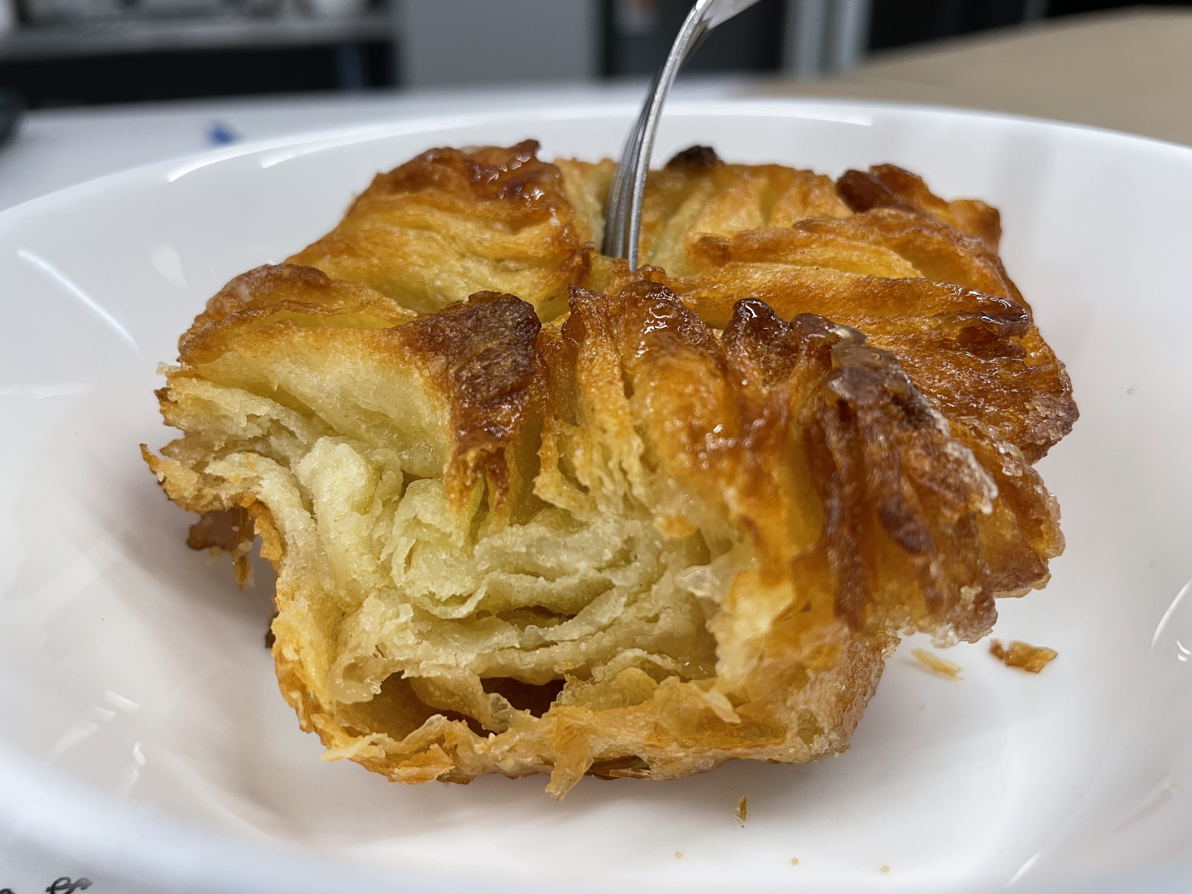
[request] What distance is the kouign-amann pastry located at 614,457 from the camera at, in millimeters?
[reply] 142mm
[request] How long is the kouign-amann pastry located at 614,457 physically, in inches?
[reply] 3.7in
